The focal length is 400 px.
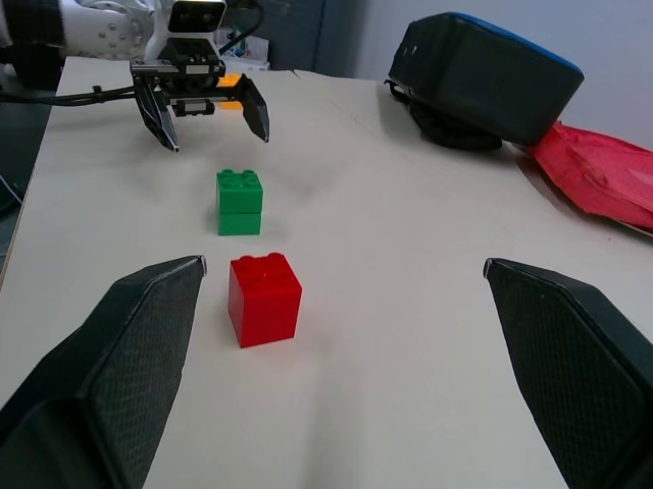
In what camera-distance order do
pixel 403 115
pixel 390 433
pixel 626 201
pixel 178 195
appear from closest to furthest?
pixel 390 433 → pixel 178 195 → pixel 626 201 → pixel 403 115

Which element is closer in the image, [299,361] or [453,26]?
[299,361]

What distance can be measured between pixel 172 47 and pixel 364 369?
30.9cm

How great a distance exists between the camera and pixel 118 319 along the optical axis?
6.3 cm

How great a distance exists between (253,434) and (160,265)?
0.399 feet

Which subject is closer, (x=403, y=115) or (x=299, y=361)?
(x=299, y=361)

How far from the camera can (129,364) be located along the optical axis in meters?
0.062

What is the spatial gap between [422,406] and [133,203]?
0.256m

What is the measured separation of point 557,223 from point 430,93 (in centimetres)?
23.0

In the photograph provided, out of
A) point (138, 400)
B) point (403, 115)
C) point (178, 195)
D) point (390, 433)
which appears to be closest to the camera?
point (138, 400)

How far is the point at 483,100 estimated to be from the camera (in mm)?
522

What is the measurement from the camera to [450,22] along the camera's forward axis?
1.637ft

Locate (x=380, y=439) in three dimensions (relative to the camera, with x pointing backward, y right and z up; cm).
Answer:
(-18.5, 2.7, -9.1)

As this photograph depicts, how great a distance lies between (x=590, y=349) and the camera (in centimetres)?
6.4

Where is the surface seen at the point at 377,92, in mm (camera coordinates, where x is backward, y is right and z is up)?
(-796, 109, 301)

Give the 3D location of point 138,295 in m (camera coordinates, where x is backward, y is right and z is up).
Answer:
(-0.069, -0.032, -0.009)

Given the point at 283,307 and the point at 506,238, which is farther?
the point at 506,238

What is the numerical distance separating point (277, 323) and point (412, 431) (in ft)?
0.282

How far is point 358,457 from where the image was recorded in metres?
0.176

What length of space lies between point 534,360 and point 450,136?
553 millimetres

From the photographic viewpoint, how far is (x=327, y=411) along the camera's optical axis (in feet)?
0.632

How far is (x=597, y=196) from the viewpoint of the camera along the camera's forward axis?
1.449 feet

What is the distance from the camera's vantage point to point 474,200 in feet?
1.452
